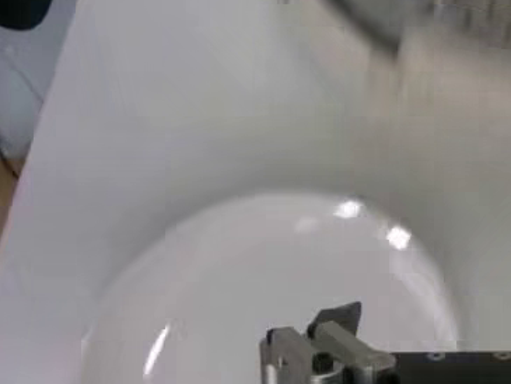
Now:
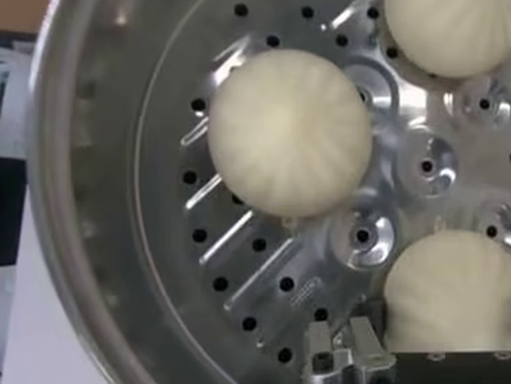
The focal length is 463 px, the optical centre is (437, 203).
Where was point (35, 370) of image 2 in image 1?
[101, 13]
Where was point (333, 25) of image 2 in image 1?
out of view
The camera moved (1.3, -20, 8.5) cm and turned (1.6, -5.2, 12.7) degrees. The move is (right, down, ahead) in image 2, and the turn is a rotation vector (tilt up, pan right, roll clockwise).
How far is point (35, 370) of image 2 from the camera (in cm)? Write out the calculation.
In image 1: (101, 13)
Lens distortion: too large to triangulate
Depth by eye: about 31.7 cm
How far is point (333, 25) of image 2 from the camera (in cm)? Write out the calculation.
In image 1: out of view, so can't triangulate
Depth by eye: about 24.9 cm
